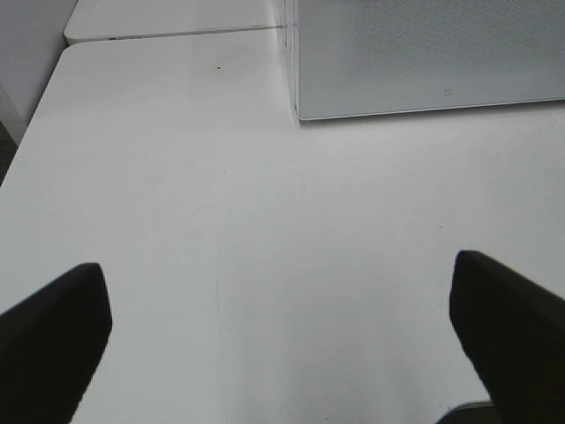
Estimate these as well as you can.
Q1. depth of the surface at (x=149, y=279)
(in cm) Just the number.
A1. 40.9

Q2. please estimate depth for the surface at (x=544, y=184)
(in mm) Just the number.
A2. 458

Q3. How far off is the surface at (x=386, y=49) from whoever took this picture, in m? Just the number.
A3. 0.460

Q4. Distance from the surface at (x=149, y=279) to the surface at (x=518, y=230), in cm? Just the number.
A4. 35.4

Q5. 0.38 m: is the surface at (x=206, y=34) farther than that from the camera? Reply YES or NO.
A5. YES

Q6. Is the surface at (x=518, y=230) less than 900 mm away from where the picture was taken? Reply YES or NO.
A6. YES

